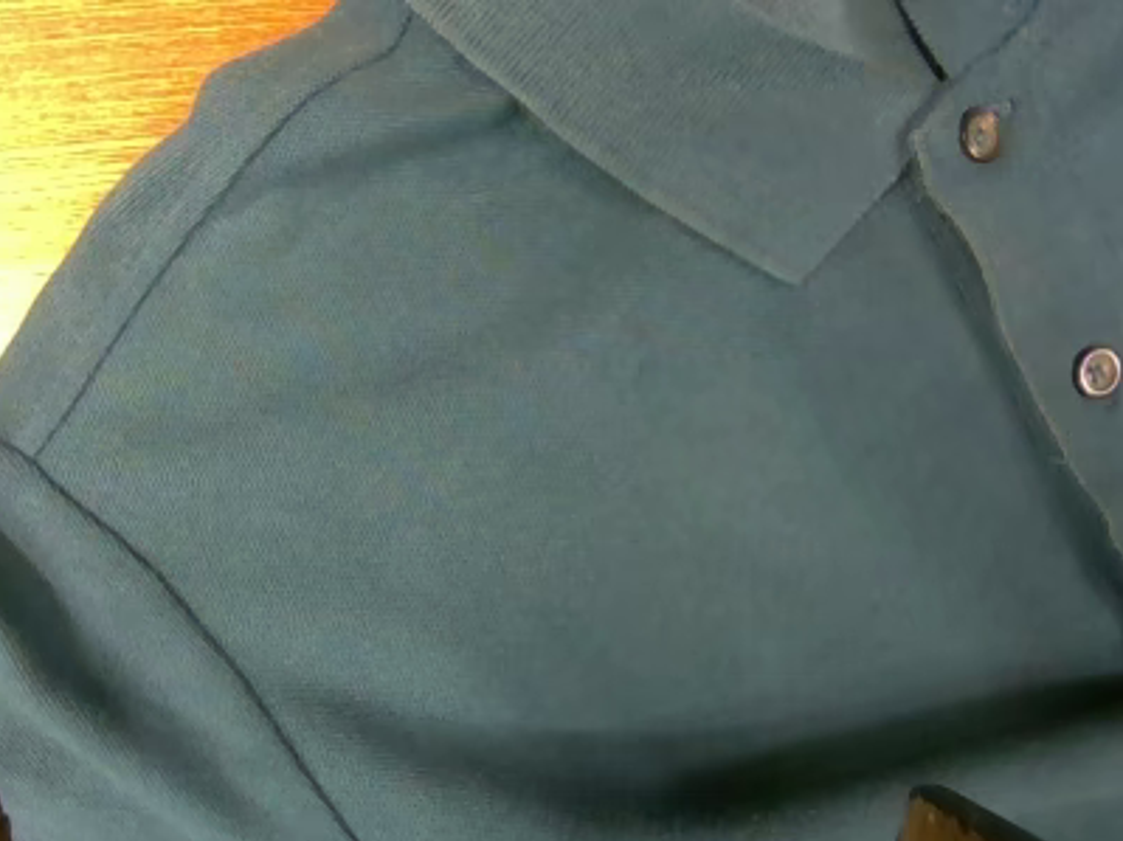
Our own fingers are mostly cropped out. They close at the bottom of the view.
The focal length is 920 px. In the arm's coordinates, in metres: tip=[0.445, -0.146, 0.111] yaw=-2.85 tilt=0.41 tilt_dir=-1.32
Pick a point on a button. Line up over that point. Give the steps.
Button: pixel (1099, 364)
Spot straight below the gripper: (446, 638)
Error right in the picture: about 0.133 m
Error up in the picture: about 0.060 m
Picture right, in the arm's axes = (cos(yaw), sin(yaw)) = (cos(-2.85), sin(-2.85)) = (-0.958, -0.287)
Picture up, in the arm's axes = (-sin(yaw), cos(yaw)) = (0.287, -0.958)
Move = error right * picture right + error up * picture up = 0.133 * (-0.958, -0.287) + 0.060 * (0.287, -0.958) = (-0.110, -0.096) m
Target = tip + move = (0.445, -0.146) + (-0.110, -0.096) = (0.335, -0.242) m
Length of the move = sqrt((-0.110)^2 + (-0.096)^2) = 0.146 m
Lined up already (within 0.02 m)? 0.146 >= 0.02, so no
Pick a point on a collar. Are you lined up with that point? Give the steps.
Collar: pixel (736, 102)
Spot straight below the gripper: (446, 638)
Error right in the picture: about 0.058 m
Error up in the picture: about 0.112 m
Picture right, in the arm's axes = (cos(yaw), sin(yaw)) = (cos(-2.85), sin(-2.85)) = (-0.958, -0.287)
Picture up, in the arm's axes = (-sin(yaw), cos(yaw)) = (0.287, -0.958)
Move = error right * picture right + error up * picture up = 0.058 * (-0.958, -0.287) + 0.112 * (0.287, -0.958) = (-0.023, -0.124) m
Target = tip + move = (0.445, -0.146) + (-0.023, -0.124) = (0.422, -0.270) m
Length of the move = sqrt((-0.023)^2 + (-0.124)^2) = 0.126 m
Lined up (within 0.02 m)? 0.126 >= 0.02, so no
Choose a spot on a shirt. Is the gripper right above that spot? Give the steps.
Shirt: pixel (561, 502)
Spot straight below the gripper: (446, 638)
Error right in the picture: about 0.025 m
Error up in the picture: about 0.030 m
Picture right, in the arm's axes = (cos(yaw), sin(yaw)) = (cos(-2.85), sin(-2.85)) = (-0.958, -0.287)
Picture up, in the arm's axes = (-sin(yaw), cos(yaw)) = (0.287, -0.958)
Move = error right * picture right + error up * picture up = 0.025 * (-0.958, -0.287) + 0.030 * (0.287, -0.958) = (-0.015, -0.036) m
Target = tip + move = (0.445, -0.146) + (-0.015, -0.036) = (0.430, -0.182) m
Length of the move = sqrt((-0.015)^2 + (-0.036)^2) = 0.039 m
Lined up (within 0.02 m)? 0.039 >= 0.02, so no
